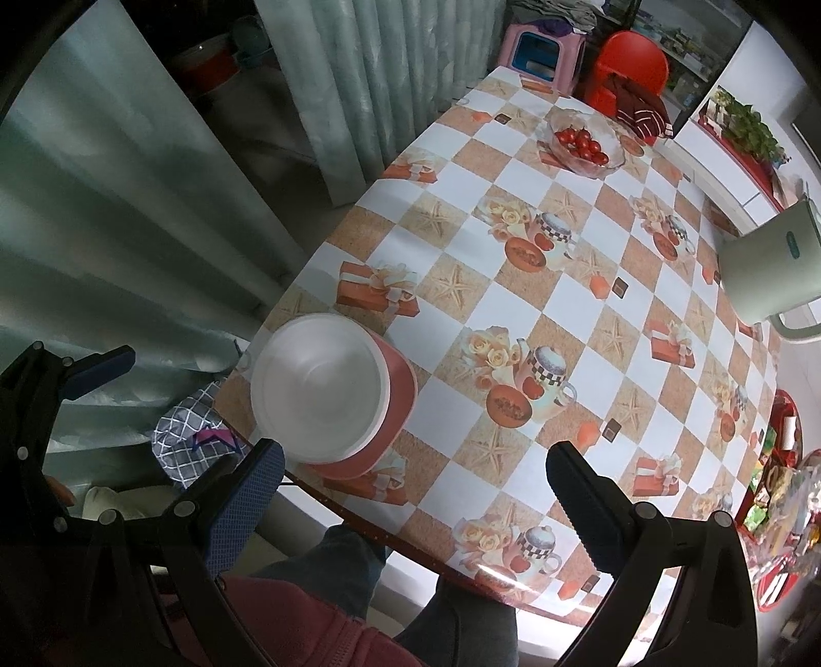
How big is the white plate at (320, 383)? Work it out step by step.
Real span ≈ 15.5 cm
Edges: (320, 313), (320, 463)
Apparent span = 463 − 313 = 150 px
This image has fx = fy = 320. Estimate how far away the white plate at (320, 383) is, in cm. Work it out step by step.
Distance = focal length × real span / apparent span = 320 × 15.5 / 150 = 33.1 cm
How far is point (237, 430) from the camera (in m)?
0.338
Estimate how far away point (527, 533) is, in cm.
30.0
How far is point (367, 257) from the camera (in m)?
0.357
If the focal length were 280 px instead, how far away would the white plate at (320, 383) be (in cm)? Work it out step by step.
Distance = focal length × real span / apparent span = 280 × 15.5 / 150 = 28.9 cm
